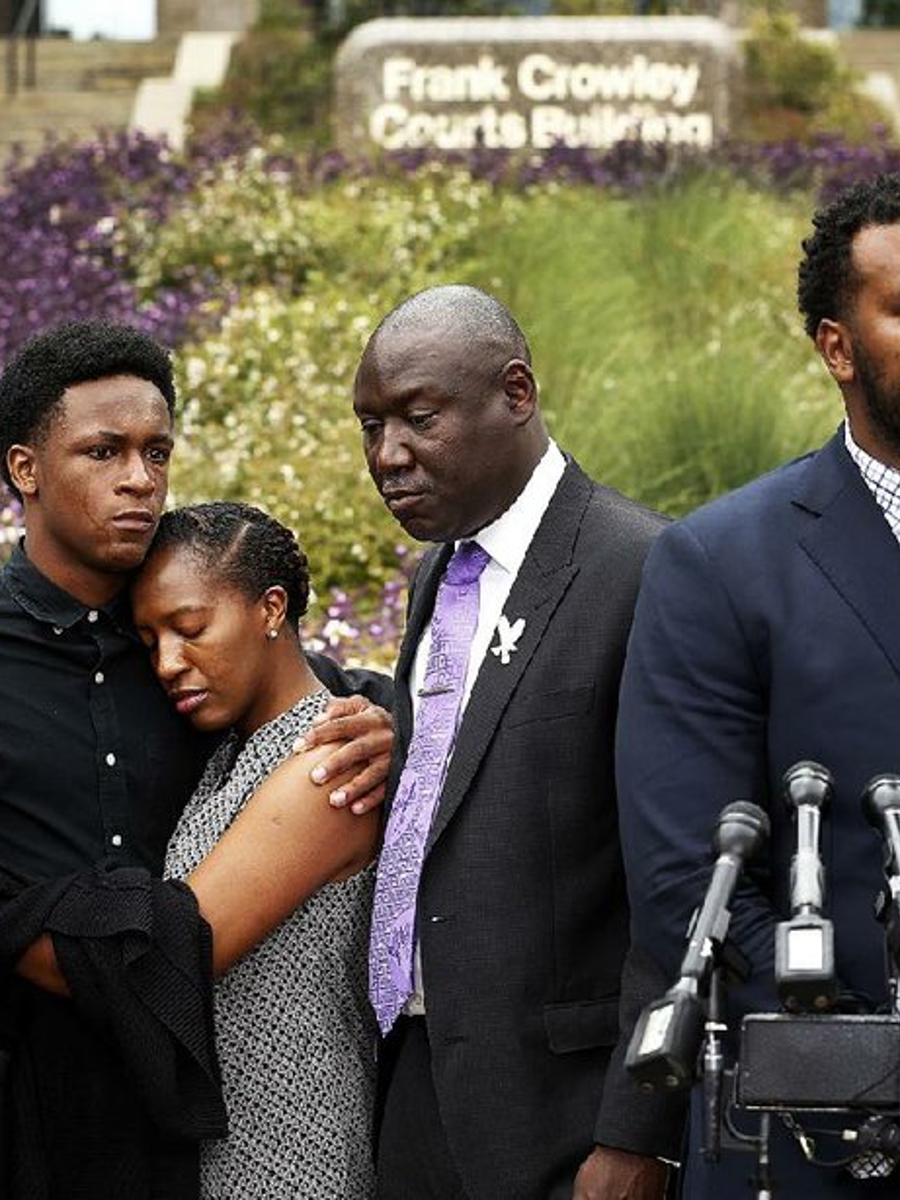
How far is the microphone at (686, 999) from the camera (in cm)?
309.0
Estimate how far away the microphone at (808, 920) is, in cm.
314.1
